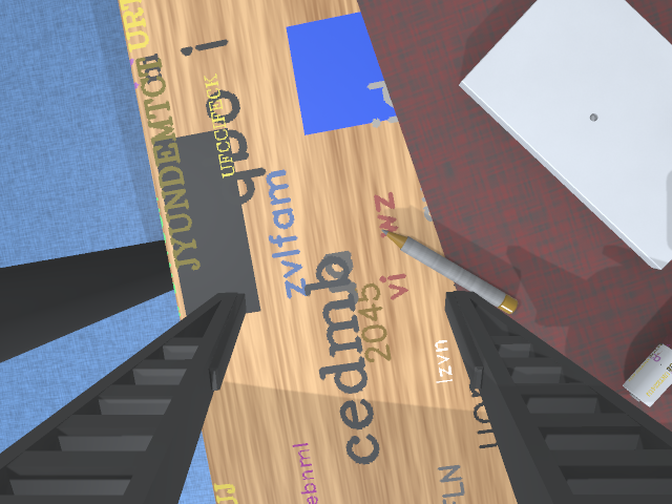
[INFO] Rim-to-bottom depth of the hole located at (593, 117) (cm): 0.5 cm
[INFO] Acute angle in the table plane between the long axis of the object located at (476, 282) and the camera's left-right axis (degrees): 30°
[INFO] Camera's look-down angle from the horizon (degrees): 83°
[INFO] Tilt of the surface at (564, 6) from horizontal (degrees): 0°
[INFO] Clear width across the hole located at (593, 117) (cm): 0.5 cm
